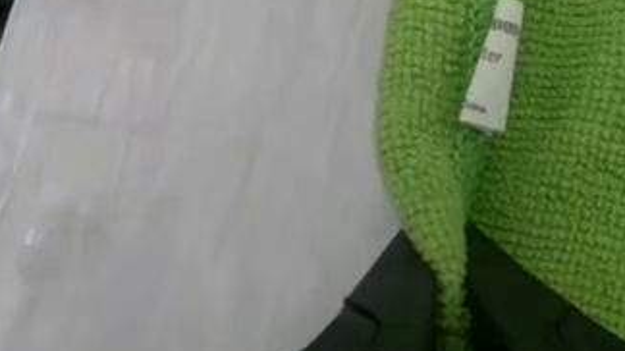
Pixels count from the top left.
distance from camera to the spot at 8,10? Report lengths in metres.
0.17
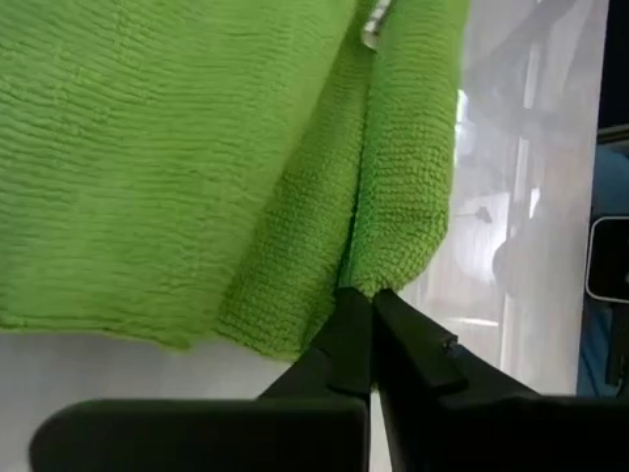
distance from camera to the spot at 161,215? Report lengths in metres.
0.10
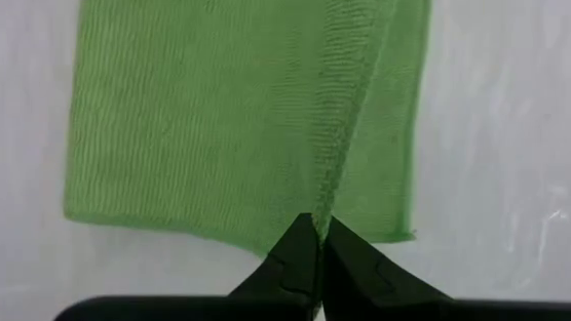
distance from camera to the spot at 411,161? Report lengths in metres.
0.17
